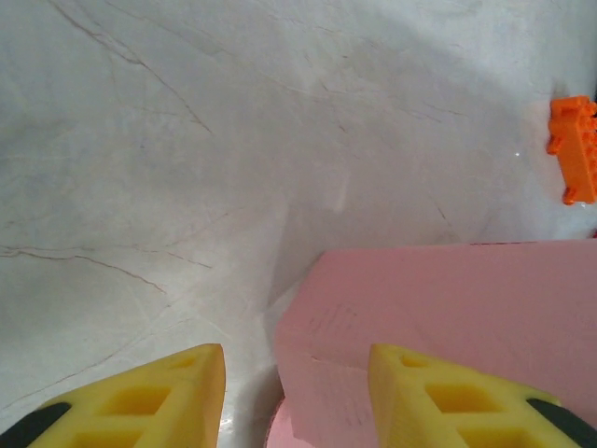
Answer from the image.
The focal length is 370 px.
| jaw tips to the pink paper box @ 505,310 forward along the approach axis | 10 mm |
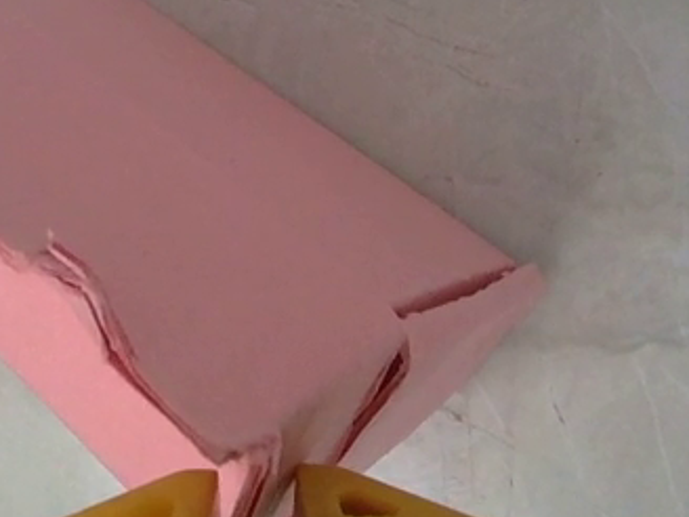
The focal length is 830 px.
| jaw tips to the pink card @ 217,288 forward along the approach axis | 7 mm |
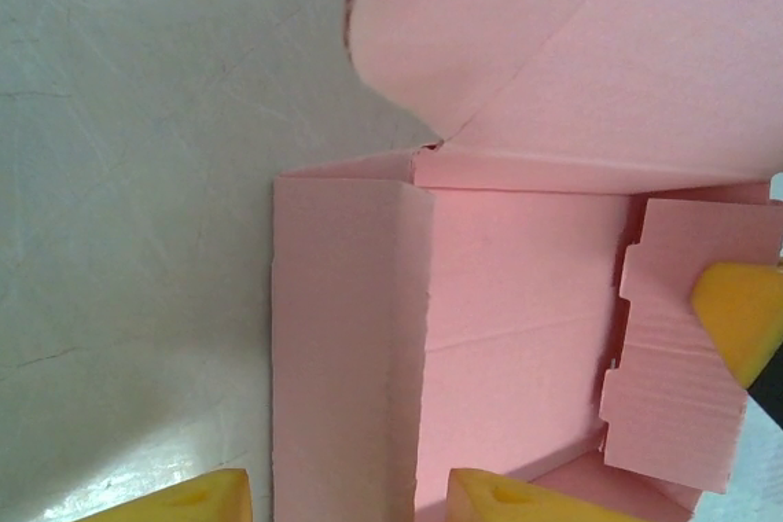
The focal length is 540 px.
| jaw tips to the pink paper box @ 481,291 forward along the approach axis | 66 mm |
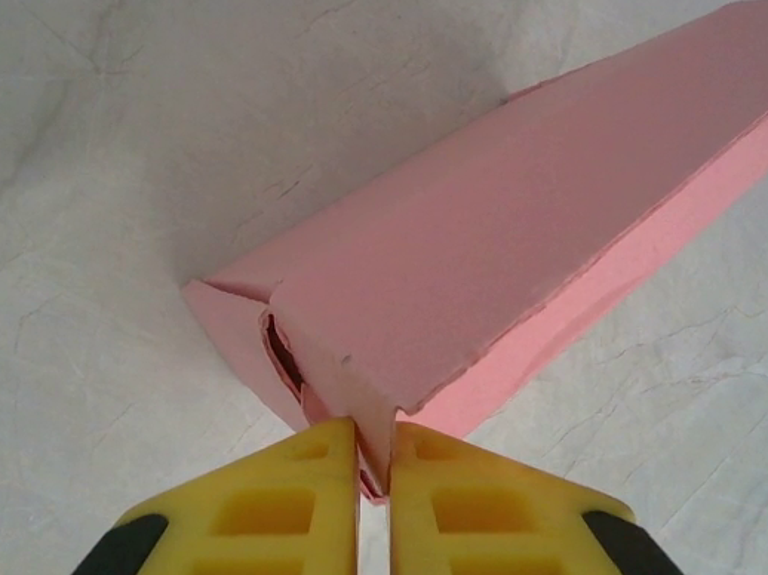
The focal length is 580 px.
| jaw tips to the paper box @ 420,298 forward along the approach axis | 8 mm |
